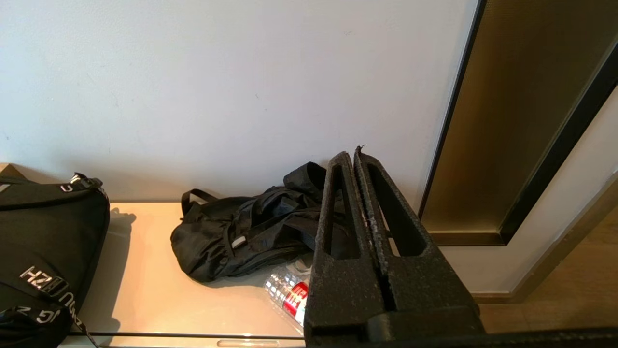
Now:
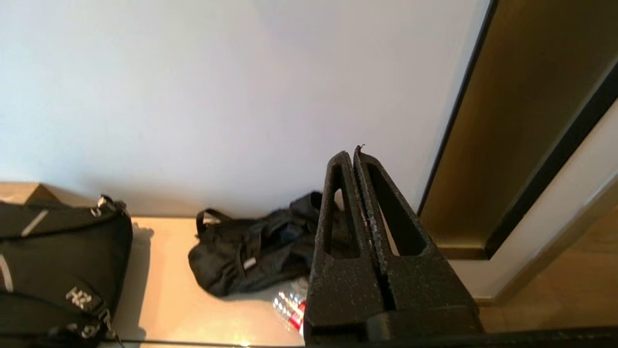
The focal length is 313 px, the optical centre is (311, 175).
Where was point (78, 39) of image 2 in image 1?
out of view
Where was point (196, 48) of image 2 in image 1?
out of view
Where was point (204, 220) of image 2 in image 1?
[190, 199]
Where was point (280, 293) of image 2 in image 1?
[273, 275]
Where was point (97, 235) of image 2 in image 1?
[66, 213]
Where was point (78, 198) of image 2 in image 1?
[50, 178]
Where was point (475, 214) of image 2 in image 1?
[491, 190]
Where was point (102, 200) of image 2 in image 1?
[76, 178]
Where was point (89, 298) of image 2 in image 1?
[48, 279]
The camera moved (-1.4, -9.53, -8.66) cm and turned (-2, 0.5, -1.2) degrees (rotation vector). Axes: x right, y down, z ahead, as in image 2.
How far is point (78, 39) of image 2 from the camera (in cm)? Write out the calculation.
In image 1: out of view, so can't triangulate
Depth by eye ~ 55.0 cm
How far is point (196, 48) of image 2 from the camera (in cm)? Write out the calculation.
In image 1: out of view, so can't triangulate
Depth by eye ~ 55.1 cm
